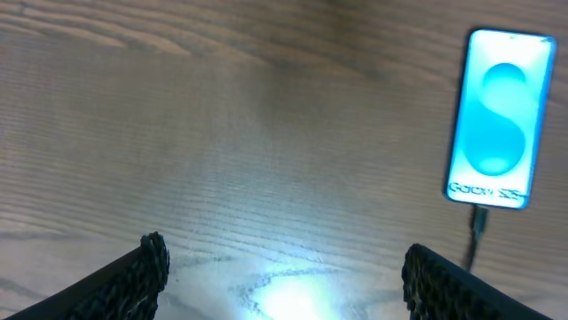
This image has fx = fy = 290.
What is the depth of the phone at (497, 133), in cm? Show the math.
Physical span: about 15.8 cm
Endpoints: (486, 204), (513, 32)
Span in the image = sqrt((513 - 486)^2 + (204 - 32)^2) = 174 px
Depth = focal length * physical span / span in the image = 290 * 15.8 / 174 = 26.3 cm
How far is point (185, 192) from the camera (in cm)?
27.4
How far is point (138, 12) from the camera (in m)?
0.265
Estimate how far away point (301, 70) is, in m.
0.267
